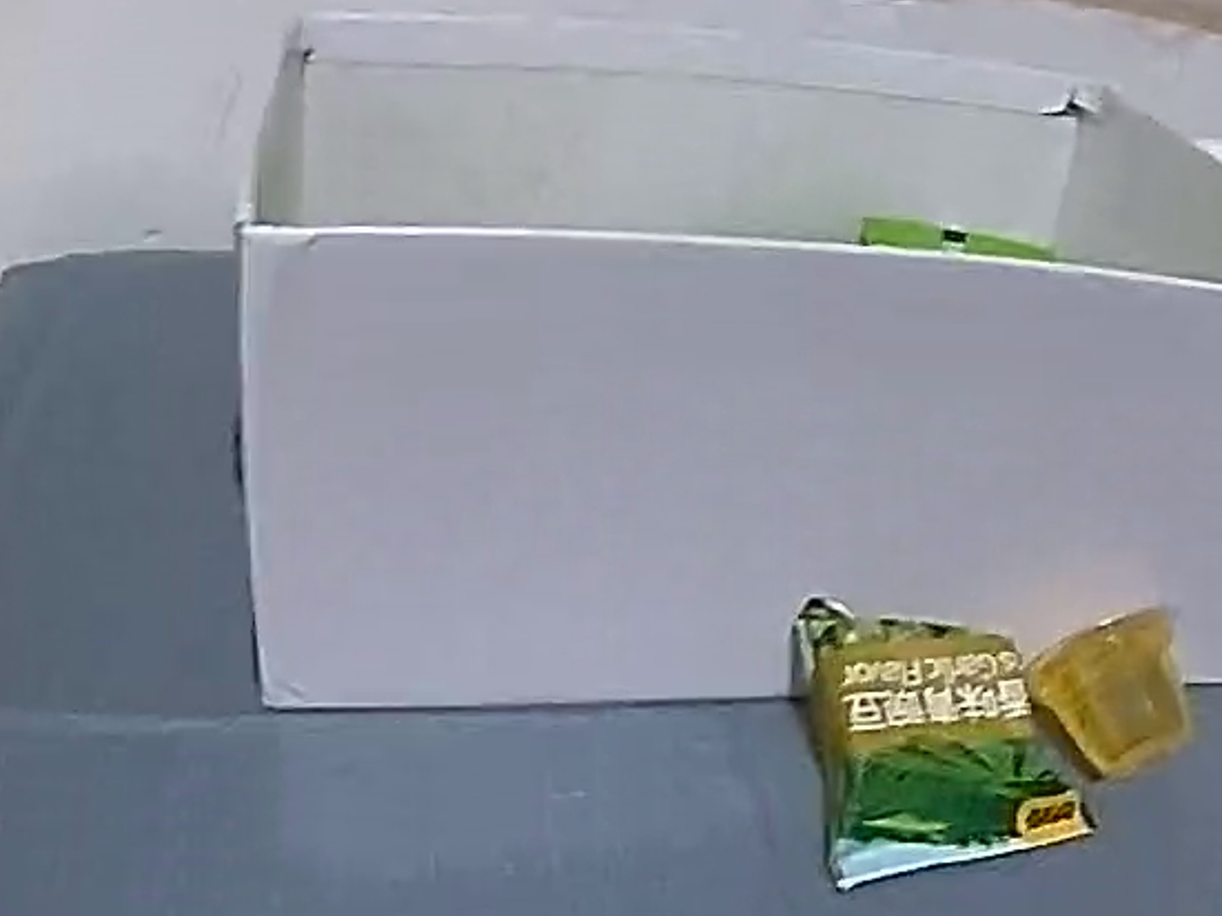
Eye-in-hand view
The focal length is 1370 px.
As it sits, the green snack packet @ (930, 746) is thirty-two millimetres tall.
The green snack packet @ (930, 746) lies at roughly three hundred four millimetres from the camera.
